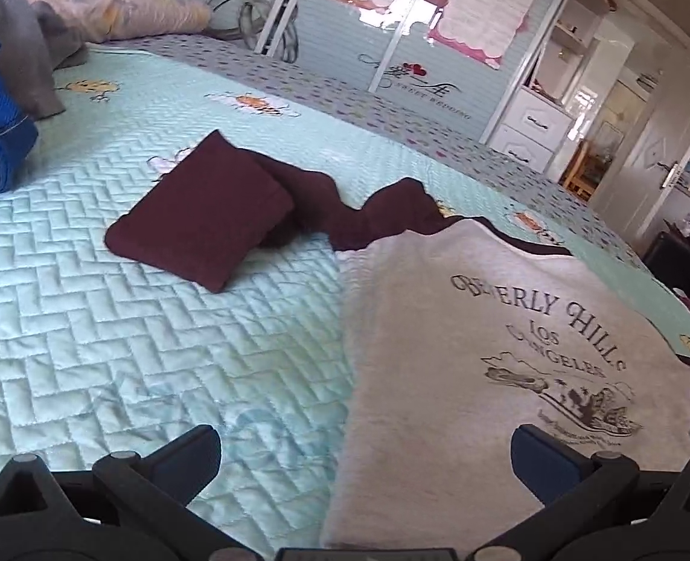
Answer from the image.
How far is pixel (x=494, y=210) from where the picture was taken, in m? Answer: 0.789
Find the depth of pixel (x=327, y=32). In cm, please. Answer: 222.0
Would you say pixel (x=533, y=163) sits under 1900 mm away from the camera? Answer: No.
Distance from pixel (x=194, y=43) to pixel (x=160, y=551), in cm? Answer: 152.1
